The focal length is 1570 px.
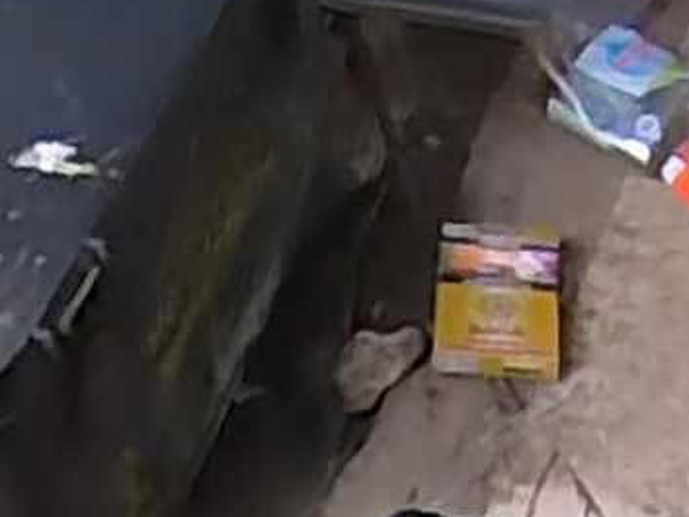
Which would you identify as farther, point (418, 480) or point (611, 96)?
point (611, 96)

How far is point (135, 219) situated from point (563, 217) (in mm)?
343

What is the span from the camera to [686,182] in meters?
0.941

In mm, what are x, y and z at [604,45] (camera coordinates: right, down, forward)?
(165, -135, 987)

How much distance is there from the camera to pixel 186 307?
78.6cm

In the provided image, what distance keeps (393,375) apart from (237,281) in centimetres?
9.8

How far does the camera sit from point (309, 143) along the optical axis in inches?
36.31

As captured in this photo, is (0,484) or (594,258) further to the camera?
(594,258)

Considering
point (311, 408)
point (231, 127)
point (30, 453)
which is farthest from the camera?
point (311, 408)

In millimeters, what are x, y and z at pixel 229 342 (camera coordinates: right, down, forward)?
(-64, 46, 886)

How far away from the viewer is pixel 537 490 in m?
0.807

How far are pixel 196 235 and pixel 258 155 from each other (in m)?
0.076

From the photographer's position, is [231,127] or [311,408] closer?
[231,127]

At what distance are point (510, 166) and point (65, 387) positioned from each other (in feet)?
1.350

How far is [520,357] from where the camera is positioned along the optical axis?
2.761 ft

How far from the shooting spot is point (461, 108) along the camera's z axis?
103.6 cm

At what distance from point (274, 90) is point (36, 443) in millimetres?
270

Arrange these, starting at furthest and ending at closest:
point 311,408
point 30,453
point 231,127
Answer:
point 311,408
point 231,127
point 30,453

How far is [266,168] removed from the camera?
0.851 m

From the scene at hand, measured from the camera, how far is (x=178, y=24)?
2.341ft

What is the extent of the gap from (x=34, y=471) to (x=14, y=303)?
0.076 m

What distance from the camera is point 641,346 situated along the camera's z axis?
0.873m

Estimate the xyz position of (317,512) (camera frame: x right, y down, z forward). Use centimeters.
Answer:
(-1.3, 12.9, 81.2)
